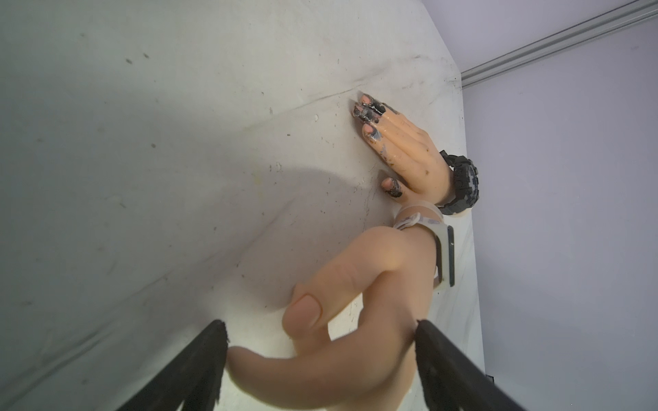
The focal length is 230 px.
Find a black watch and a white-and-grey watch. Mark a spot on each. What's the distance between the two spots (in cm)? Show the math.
Black watch: at (463, 185), depth ≈ 27.5 cm
White-and-grey watch: at (445, 256), depth ≈ 16.9 cm
Offset across the image ≈ 9.6 cm
Depth offset = 27.5 - 16.9 = 10.6 cm
Total distance = √(offset across the image² + depth offset²) = √(9.6² + 10.6²) = 14.3 cm
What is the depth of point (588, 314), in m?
0.471
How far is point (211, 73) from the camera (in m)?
0.119
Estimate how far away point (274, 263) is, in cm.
13.8
